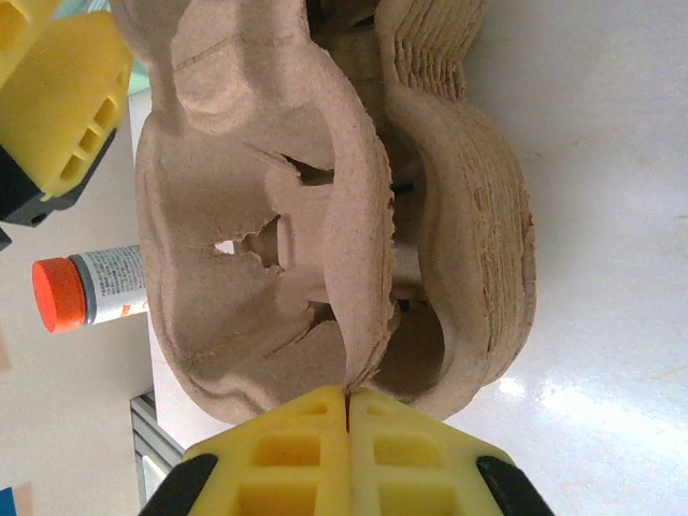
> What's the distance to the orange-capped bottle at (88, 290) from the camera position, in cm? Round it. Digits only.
29
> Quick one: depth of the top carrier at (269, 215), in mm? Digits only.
167
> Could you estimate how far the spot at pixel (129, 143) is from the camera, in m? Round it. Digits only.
0.46
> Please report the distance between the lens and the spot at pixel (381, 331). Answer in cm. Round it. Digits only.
9
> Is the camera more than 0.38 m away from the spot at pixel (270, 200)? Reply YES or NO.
NO
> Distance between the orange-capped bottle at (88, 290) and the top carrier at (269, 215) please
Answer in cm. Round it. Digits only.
19
